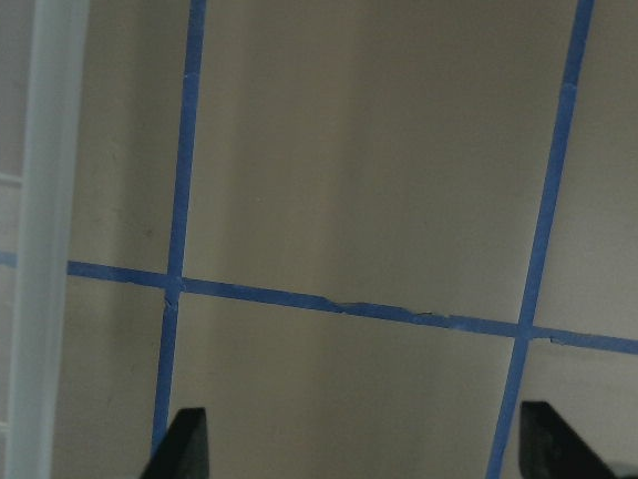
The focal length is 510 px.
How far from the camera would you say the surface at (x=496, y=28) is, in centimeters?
Looks like 31.2 centimeters.
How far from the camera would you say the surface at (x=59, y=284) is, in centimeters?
Looks like 35.0 centimeters.
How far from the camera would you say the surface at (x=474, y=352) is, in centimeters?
Looks like 35.4 centimeters.
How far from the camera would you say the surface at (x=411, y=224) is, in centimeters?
Looks like 33.7 centimeters.
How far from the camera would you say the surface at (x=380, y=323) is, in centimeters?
Looks like 35.1 centimeters.
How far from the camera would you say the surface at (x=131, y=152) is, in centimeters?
Looks like 33.2 centimeters.
